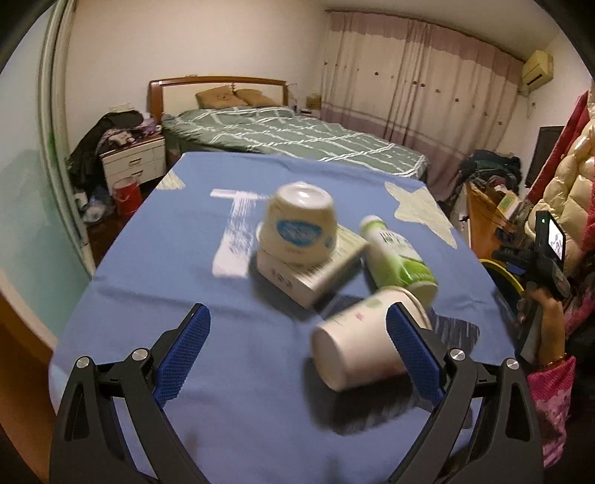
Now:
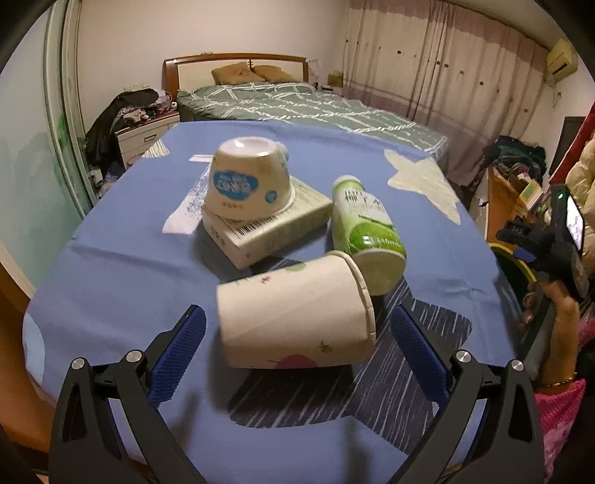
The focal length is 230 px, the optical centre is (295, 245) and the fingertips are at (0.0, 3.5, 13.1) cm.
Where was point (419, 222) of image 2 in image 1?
[428, 250]
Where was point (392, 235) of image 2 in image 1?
[427, 269]
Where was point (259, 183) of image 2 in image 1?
[322, 231]
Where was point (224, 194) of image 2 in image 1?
[290, 241]
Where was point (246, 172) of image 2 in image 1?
[312, 221]
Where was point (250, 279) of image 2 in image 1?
[346, 317]
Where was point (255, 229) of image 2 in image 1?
[319, 271]
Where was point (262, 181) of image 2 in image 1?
[324, 229]
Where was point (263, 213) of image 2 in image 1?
[322, 256]
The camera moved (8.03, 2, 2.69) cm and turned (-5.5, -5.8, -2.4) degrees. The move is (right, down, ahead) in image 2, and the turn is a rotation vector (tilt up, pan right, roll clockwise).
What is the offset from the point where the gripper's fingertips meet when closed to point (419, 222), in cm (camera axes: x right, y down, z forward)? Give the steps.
Match in image 1: (428, 250)
Lens distortion: too large to triangulate
Depth by eye: about 29.0 cm
Right of the camera: about 17.6 cm
Down from the camera: about -3.4 cm
Offset = (right, down, depth) - fingertips = (17.6, -3.4, 29.0) - (0.0, 3.5, 13.1) = (17.6, -6.9, 15.9) cm
Between the fingers? no
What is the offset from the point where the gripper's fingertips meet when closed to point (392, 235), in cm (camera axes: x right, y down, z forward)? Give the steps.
Match in image 1: (427, 269)
Lens distortion: too large to triangulate
Depth by eye: about 16.9 cm
Right of the camera: about 7.7 cm
Down from the camera: about -0.8 cm
Offset = (right, down, depth) - fingertips = (7.7, -0.8, 16.9) - (0.0, 3.5, 13.1) = (7.7, -4.3, 3.8) cm
Between the fingers? no
